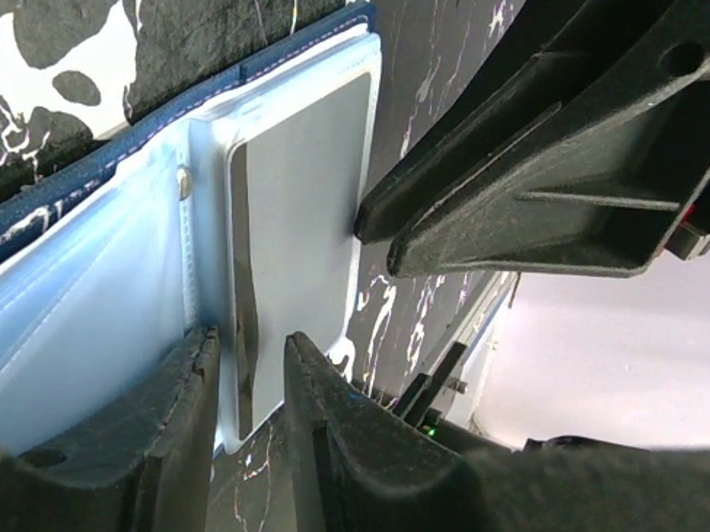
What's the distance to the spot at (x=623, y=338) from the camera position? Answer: 66.4 centimetres
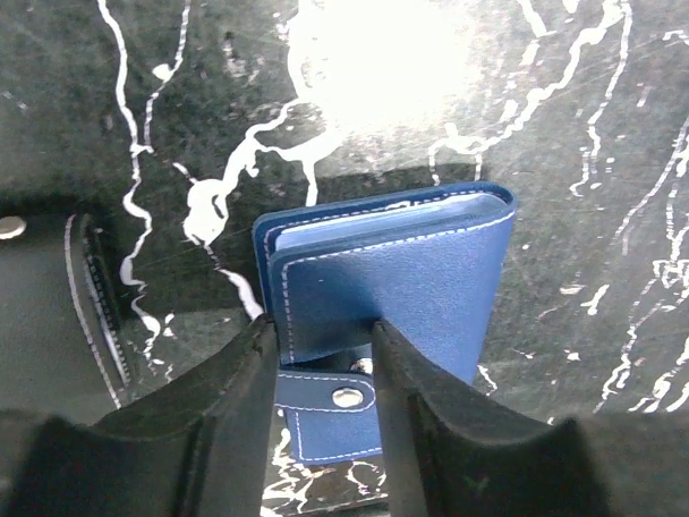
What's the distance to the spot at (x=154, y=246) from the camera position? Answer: 13.5 centimetres
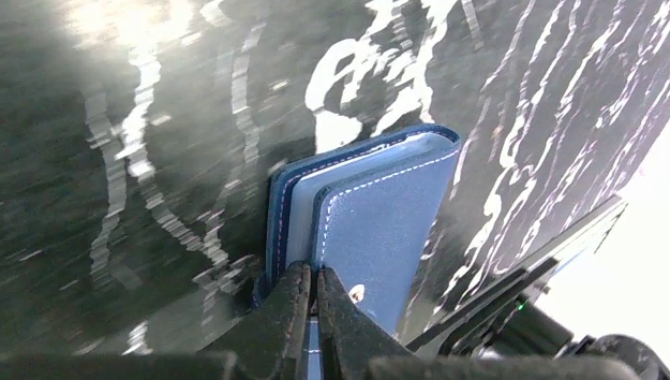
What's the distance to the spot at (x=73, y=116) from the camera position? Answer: 8.9 centimetres
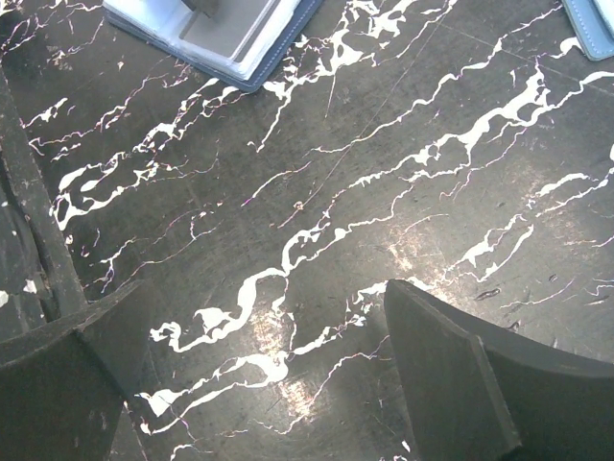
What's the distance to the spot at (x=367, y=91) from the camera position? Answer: 27.7 centimetres
